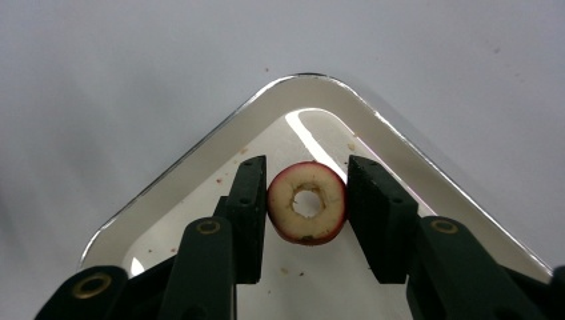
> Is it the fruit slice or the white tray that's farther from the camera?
the white tray
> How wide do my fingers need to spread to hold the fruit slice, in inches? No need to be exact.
1 in
